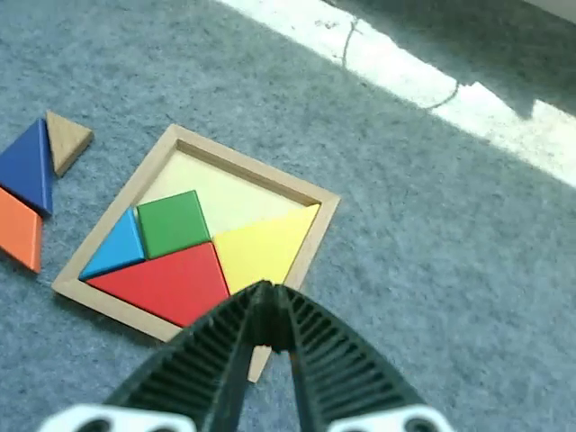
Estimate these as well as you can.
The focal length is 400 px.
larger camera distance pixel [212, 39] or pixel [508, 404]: pixel [212, 39]
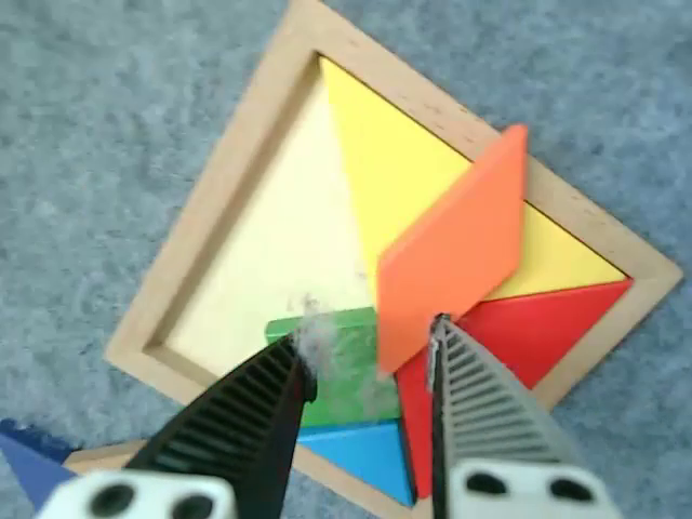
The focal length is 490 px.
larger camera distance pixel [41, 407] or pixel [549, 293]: pixel [41, 407]
